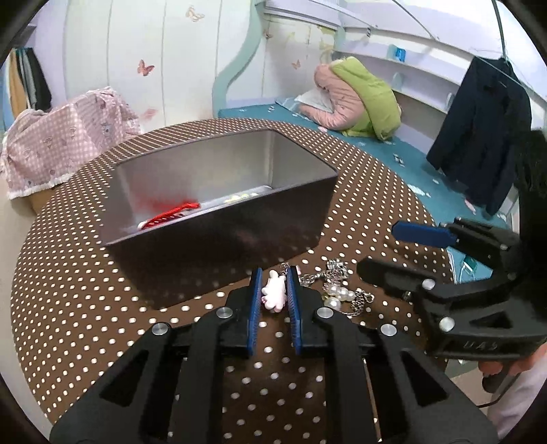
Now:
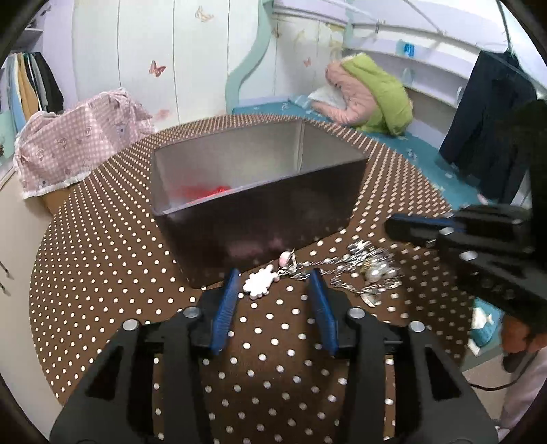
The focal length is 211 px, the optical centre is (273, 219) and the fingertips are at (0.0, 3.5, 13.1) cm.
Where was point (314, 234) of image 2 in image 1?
[279, 255]
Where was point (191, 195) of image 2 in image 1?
[154, 215]
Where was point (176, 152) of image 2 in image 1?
[140, 167]
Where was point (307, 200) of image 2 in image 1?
[273, 220]
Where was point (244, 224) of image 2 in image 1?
[203, 249]
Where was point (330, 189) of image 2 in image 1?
[298, 208]
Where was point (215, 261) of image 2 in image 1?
[173, 284]
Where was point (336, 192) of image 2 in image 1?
[305, 211]
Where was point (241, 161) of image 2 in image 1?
[209, 176]
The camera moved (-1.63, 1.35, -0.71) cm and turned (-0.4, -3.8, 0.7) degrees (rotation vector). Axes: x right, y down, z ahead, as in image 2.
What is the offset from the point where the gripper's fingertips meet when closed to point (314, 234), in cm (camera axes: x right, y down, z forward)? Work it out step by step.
Same point in image 1: (279, 255)
Lens distortion: small
Corrected for the turn = (279, 255) rotated by (0.4, 3.8, -0.7) degrees = (293, 253)
Shift in x = 293 - 314 = -21 px
Pixels from centre = 293 - 273 = 20 px
Depth = (focal length * move right - pixels from centre * move ahead) / shift = (211 * (-1.63) - 20 * (-0.71)) / (-21) = (-343.93 - (-14.2)) / (-21) = -329.73 / (-21) = 15.7 cm
Right of the camera = (x - centre x) * depth / focal length = (314 - 273) * 15.7 / 211 = 3.1 cm
Down from the camera = (y - centre y) * depth / focal length = (234 - 219) * 15.7 / 211 = 1.1 cm
Offset = (right, down, depth) - fingertips = (3.1, 1.1, 15.7) - (0.0, 3.5, 13.1) = (3.1, -2.4, 2.6) cm
Is that point where the fingertips would close? no
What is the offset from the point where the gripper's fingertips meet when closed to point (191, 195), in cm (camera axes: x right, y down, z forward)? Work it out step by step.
Same point in image 1: (154, 215)
Lens distortion: too large to triangulate
Depth ≈ 18.4 cm
Right of the camera ≈ -7.6 cm
Down from the camera ≈ -2.2 cm
Offset = (right, down, depth) - fingertips = (-7.6, -2.2, 18.4) - (0.0, 3.5, 13.1) = (-7.6, -5.7, 5.3) cm
Is that point where the fingertips would close? no
